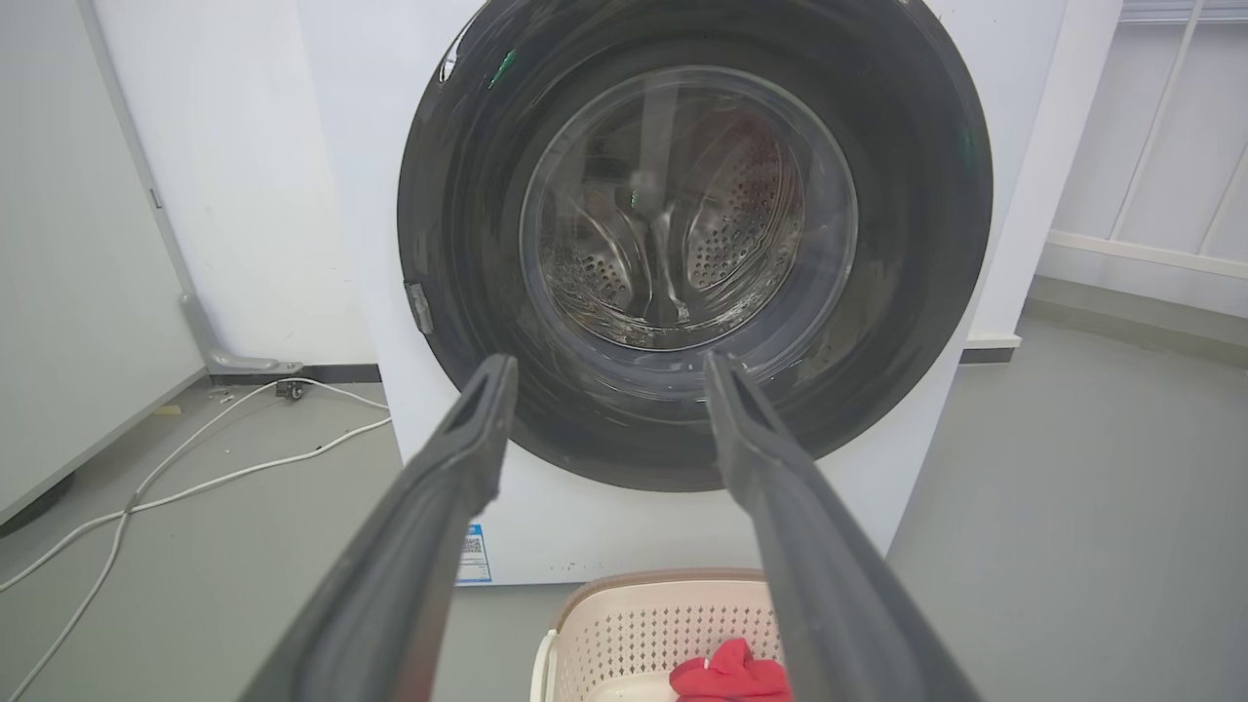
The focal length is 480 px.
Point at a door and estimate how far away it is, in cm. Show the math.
Position in the image: (908, 196)
Endpoints: (399, 246), (985, 246)
Span in pixels = 985 − 399 = 586 px
Actual span ≈ 49.4 cm
Depth = focal length × actual span / span in pixels = 480 × 49.4 / 586 = 40.5 cm
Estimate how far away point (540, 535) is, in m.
0.60
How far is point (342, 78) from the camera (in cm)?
37.0
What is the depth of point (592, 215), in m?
0.47
